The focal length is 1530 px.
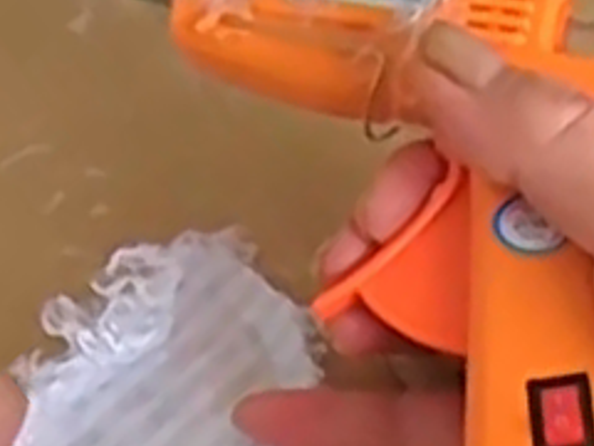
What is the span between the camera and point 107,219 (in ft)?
1.170

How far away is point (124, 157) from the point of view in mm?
368

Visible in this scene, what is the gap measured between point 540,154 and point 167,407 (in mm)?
105

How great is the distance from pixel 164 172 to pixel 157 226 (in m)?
0.016

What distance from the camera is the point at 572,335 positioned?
26.1 centimetres

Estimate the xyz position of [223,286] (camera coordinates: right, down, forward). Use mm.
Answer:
(-16, 14, 337)

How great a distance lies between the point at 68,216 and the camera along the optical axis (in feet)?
1.180

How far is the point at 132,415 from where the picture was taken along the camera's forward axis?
0.317 meters

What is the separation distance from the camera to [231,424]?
315 millimetres

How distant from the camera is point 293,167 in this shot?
0.354 meters

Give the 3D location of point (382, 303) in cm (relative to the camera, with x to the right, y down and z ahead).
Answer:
(1.6, 1.5, 28.0)

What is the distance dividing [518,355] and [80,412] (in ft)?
0.315

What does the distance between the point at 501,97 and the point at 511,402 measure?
52mm

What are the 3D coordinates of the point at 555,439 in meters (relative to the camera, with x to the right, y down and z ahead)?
(0.044, 0.037, 0.254)

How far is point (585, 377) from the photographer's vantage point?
0.258m

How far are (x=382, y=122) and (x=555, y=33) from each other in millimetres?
37

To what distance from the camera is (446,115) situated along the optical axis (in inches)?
10.38
